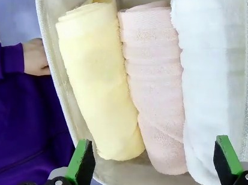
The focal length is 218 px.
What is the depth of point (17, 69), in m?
0.436
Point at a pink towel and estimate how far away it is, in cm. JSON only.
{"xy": [152, 80], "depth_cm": 22.9}
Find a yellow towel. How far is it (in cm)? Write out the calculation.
Position in the image: (100, 82)
Edges: (71, 85), (127, 74)
Size in the image = √((127 - 71)² + (85 - 74)²) = 57 px
Physical size ≈ 6.7 cm
Depth = focal length · physical size / size in the image = 218 · 6.7 / 57 = 25.6 cm
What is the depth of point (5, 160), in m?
0.370
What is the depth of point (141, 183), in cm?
28.1
